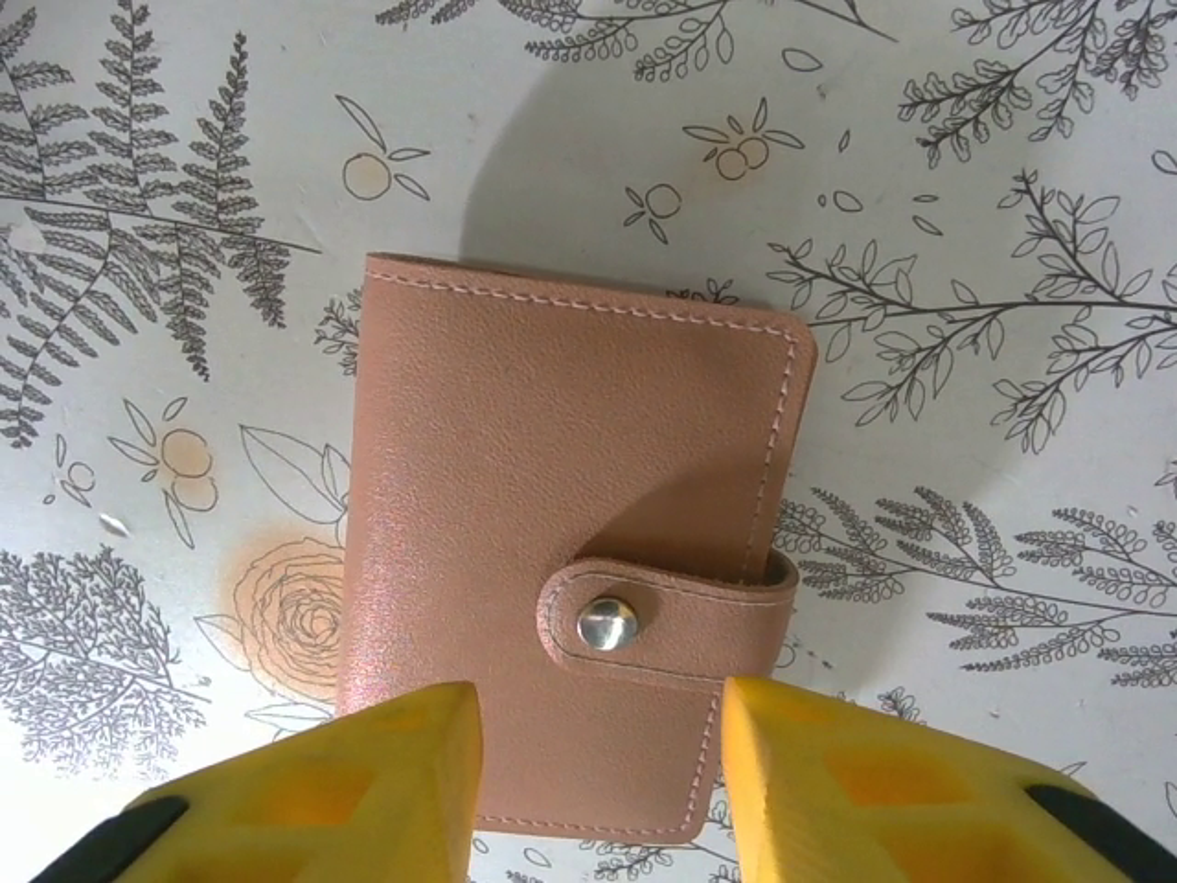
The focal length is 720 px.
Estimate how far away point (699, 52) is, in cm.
11.6
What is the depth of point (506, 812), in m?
0.14
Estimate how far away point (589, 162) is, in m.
0.12
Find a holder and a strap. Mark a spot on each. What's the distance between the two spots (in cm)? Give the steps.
Holder: at (571, 497), depth ≈ 11.6 cm
Strap: at (690, 617), depth ≈ 11.7 cm
Offset in the image plane ≈ 2.7 cm
Depth offset = 11.7 - 11.6 = 0.1 cm
Distance = √(offset in the image plane² + depth offset²) = √(2.7² + 0.1²) = 2.7 cm
